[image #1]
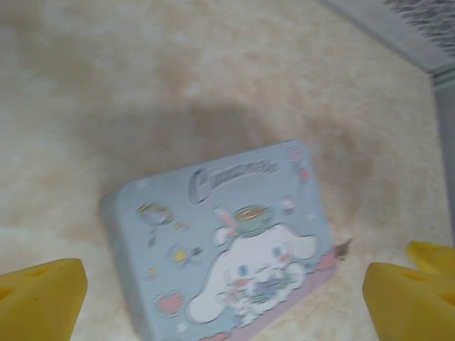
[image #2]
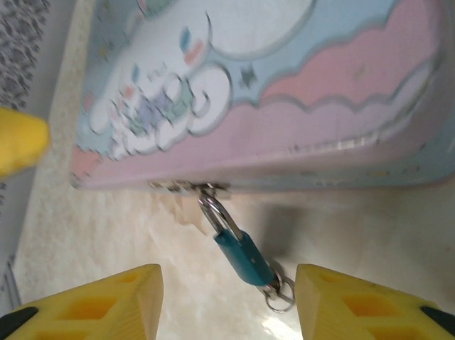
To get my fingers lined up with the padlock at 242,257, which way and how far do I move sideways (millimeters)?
6 millimetres to the right
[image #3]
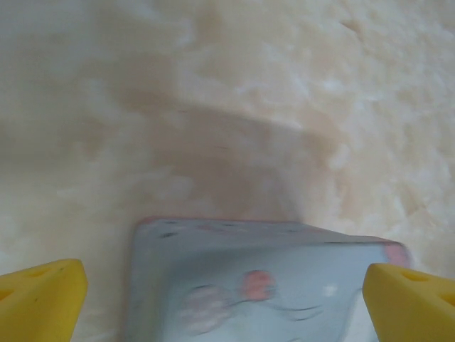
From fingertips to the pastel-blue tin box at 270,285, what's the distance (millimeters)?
around 18 millimetres
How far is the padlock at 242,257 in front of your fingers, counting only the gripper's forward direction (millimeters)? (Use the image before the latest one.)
around 27 millimetres
